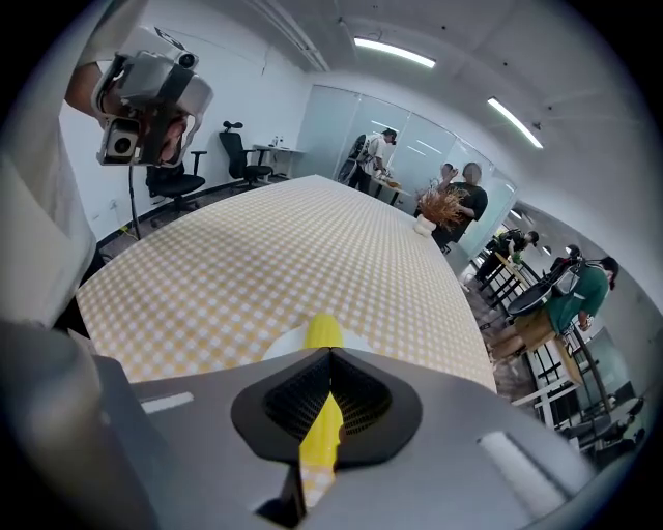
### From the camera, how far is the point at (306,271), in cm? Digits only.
27.8

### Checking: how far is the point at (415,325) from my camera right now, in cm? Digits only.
26.5

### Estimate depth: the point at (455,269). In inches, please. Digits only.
98.8

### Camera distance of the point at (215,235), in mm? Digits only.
269

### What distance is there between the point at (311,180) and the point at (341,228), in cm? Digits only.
52.8

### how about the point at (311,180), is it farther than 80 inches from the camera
No.

